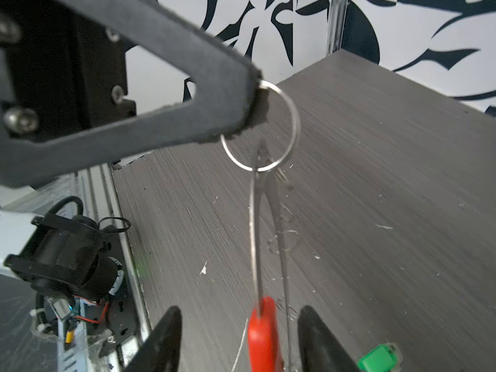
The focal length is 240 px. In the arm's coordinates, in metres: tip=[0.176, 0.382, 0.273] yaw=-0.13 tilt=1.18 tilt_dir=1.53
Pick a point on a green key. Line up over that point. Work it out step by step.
Green key: pixel (377, 361)
Going straight down, the gripper lands at: (281, 371)
Gap right in the image ≈ 0.112 m
Gap up in the image ≈ 0.007 m
Image right, in the arm's axes = (cos(yaw), sin(yaw)) = (cos(-0.13), sin(-0.13)) = (0.992, -0.130)
Image up, in the arm's axes = (-sin(yaw), cos(yaw)) = (0.130, 0.992)
Move = gap right · image right + gap up · image up = 0.112 · (0.992, -0.130) + 0.007 · (0.130, 0.992) = (0.112, -0.008) m
New position = tip + move = (0.176, 0.382) + (0.112, -0.008) = (0.288, 0.374) m
Length of the move = √(0.112² + (-0.008)²) = 0.112 m
Lined up before moving (within 0.02 m)? 0.112 ≥ 0.02, so no
